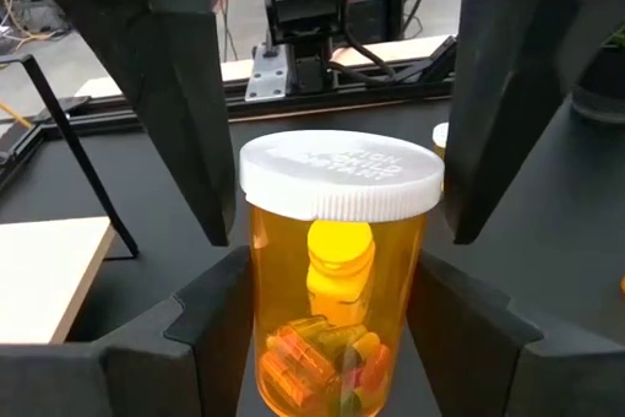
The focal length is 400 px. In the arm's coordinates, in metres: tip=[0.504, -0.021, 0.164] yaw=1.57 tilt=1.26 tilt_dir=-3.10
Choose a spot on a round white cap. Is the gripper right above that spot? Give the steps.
Round white cap: pixel (332, 175)
Going straight down, the gripper lands at: (325, 269)
Error right in the image ≈ 0.003 m
Error up in the image ≈ -0.013 m (measured parallel to the ground, though from here the point appears above the landing spot)
Image right, in the arm's axes = (cos(yaw), sin(yaw)) = (cos(1.57), sin(1.57)) = (0.001, 1.000)
Image up, in the arm's axes = (-sin(yaw), cos(yaw)) = (-1.000, 0.001)
Move = error right × image right + error up × image up = 0.003 × (0.001, 1.000) + (-0.013) × (-1.000, 0.001) = (0.013, 0.003) m
Target = tip + move = (0.504, -0.021) + (0.013, 0.003) = (0.517, -0.018) m
Length of the move = √(0.013² + 0.003²) = 0.013 m
Lined up (within 0.02 m)? 0.013 < 0.02, so yes
